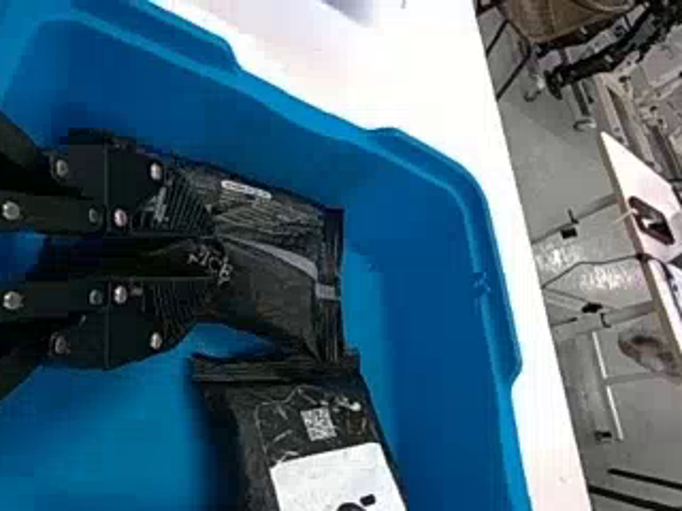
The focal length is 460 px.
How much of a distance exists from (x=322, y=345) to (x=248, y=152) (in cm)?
9.9

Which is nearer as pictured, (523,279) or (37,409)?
(37,409)

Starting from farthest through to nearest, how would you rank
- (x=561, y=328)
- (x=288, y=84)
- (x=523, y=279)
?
1. (x=561, y=328)
2. (x=523, y=279)
3. (x=288, y=84)

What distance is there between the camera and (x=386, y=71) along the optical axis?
0.40 metres

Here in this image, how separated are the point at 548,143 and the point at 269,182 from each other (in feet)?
9.38

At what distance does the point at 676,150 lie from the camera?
4745mm

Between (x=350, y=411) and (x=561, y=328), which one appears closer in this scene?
(x=350, y=411)

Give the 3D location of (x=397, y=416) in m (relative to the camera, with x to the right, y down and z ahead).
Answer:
(0.032, 0.091, 0.260)

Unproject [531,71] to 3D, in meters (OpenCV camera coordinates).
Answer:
(1.174, -1.136, 2.788)

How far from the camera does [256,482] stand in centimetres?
17.2

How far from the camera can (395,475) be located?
0.668 feet

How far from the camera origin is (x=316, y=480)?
0.18 meters

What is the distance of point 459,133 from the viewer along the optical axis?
0.44 meters

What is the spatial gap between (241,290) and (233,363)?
3.4 cm

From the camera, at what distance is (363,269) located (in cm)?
29.1

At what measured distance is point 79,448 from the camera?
17.2 cm

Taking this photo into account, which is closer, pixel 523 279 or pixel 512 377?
pixel 512 377

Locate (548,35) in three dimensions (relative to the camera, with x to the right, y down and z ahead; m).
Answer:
(0.856, -0.910, 1.860)

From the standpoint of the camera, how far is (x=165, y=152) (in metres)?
0.21

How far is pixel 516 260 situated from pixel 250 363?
0.30 meters

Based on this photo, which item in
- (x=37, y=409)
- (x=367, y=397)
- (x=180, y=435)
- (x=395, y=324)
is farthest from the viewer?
(x=395, y=324)

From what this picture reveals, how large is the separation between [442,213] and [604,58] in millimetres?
3212

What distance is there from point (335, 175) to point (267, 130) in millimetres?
45
